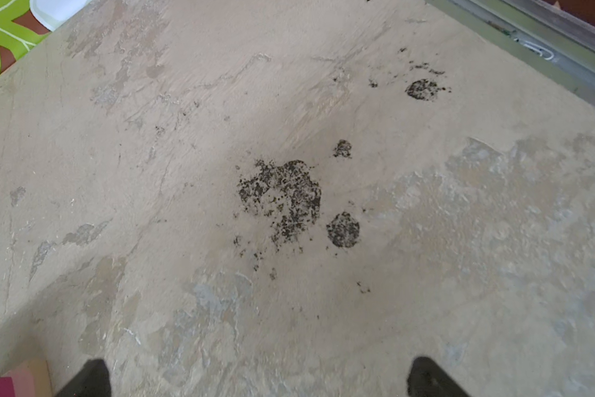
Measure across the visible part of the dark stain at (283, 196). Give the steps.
Real size ~ 5.4 cm
Edge pixels: (255, 163), (308, 226)
Size in pixels = sqrt((308 - 255)**2 + (226 - 163)**2) = 82 px
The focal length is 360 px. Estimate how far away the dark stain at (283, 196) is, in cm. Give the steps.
Depth = focal length * real size / size in pixels = 360 * 5.4 / 82 = 23.7 cm
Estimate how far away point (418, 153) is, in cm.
20.5
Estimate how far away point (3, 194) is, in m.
0.318
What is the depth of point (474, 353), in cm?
16.0
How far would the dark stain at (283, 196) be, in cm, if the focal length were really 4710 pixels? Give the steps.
Depth = focal length * real size / size in pixels = 4710 * 5.4 / 82 = 310.2 cm
